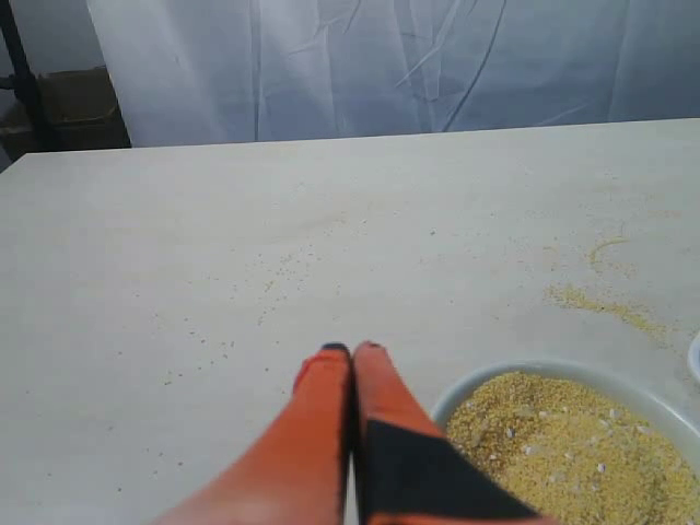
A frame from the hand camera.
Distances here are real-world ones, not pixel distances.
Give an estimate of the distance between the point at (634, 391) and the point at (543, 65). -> roughly 23.6 in
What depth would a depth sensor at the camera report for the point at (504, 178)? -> roughly 22.0 in
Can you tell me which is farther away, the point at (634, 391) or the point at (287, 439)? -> the point at (634, 391)
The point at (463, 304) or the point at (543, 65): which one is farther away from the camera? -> the point at (543, 65)
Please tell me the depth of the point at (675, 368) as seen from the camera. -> roughly 13.2 in
